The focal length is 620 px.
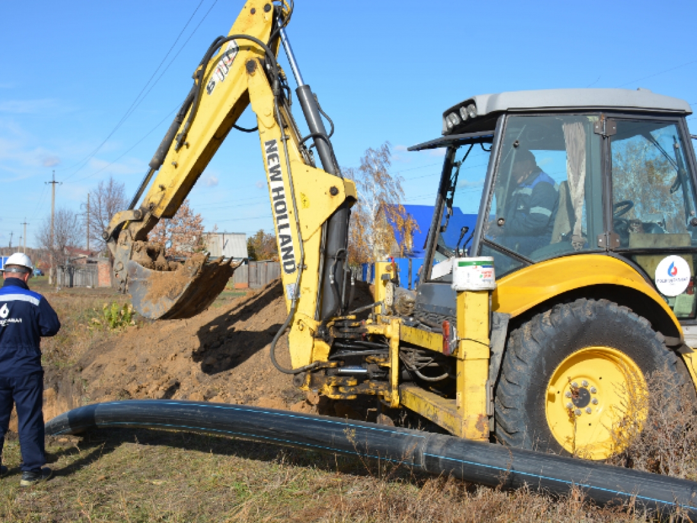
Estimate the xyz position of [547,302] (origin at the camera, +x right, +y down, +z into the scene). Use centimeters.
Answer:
(139, 28, 439)

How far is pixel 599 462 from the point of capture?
12.7 ft

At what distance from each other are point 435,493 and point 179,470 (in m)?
2.24

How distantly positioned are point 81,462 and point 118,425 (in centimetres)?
44

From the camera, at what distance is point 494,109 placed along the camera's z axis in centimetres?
470

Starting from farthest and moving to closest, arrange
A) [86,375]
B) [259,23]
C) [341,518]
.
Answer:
[86,375] > [259,23] > [341,518]

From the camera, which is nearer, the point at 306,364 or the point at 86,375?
the point at 306,364

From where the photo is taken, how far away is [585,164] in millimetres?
4770

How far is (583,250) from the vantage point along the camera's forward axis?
4.69 meters

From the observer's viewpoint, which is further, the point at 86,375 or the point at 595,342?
the point at 86,375

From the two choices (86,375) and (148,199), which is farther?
(86,375)

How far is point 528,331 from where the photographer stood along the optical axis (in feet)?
14.0

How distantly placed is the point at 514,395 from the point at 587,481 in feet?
2.30

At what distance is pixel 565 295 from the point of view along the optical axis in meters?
4.42

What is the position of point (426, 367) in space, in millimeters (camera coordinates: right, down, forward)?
(661, 902, 5332)

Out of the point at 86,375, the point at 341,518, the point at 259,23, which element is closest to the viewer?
the point at 341,518

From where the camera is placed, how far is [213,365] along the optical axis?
358 inches

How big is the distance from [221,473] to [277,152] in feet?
9.91

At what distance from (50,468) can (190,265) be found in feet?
8.50

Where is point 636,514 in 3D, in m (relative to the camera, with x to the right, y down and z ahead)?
(1.58, 1.38, 3.46)

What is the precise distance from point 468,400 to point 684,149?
2.78 metres

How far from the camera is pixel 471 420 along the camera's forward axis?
404 cm

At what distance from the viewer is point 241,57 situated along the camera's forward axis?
6.41 m
